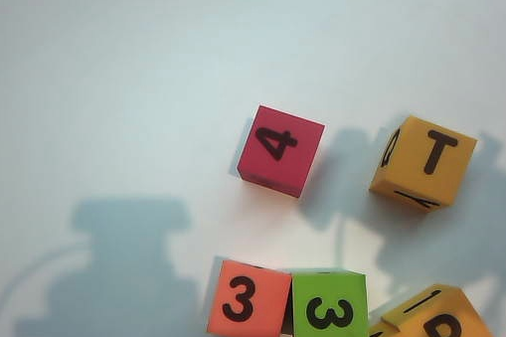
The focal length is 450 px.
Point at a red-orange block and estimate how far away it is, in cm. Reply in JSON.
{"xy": [251, 295], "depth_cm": 31.6}
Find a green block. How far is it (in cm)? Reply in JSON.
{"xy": [321, 295], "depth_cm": 31.3}
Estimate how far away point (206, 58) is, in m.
0.393
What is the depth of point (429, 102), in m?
0.375
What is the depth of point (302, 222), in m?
0.370
